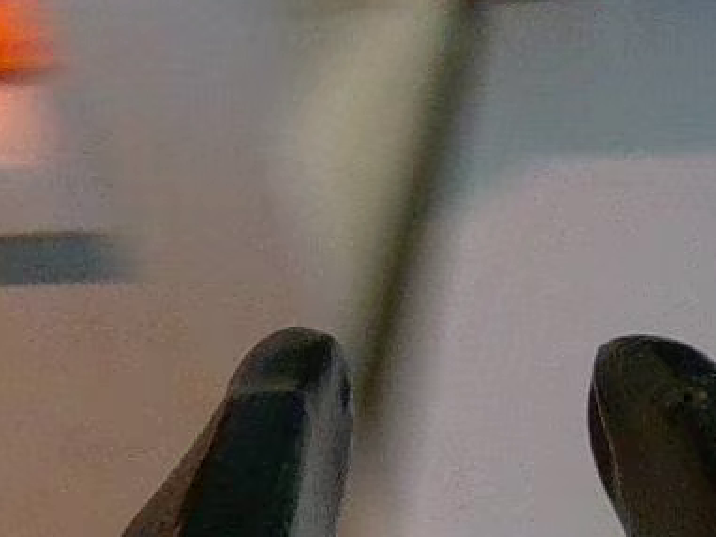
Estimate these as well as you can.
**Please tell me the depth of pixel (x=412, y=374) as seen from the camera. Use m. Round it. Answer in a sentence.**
That's 0.25m.

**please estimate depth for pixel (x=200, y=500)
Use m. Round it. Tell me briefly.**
Around 0.07m.

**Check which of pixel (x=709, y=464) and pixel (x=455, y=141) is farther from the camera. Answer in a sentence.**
Pixel (x=455, y=141) is further away.

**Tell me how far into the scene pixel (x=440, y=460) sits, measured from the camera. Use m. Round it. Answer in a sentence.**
It's roughly 0.22m from the lens.

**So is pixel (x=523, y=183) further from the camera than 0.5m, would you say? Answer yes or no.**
No.

